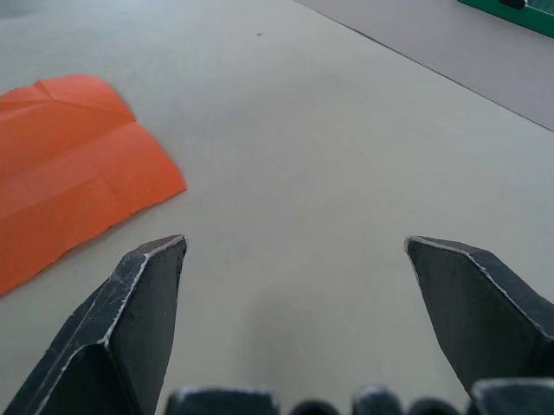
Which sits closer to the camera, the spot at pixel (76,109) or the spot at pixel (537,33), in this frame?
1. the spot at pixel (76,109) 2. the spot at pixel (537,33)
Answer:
1
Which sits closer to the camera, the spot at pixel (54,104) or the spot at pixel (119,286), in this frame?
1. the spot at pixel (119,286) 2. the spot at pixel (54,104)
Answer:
1
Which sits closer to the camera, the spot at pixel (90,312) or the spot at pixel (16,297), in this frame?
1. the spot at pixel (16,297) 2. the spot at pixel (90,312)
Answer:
2
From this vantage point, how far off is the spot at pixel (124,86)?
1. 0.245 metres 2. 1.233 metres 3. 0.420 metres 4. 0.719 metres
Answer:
1
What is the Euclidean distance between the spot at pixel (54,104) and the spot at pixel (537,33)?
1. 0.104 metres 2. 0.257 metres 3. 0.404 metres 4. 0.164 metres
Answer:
3
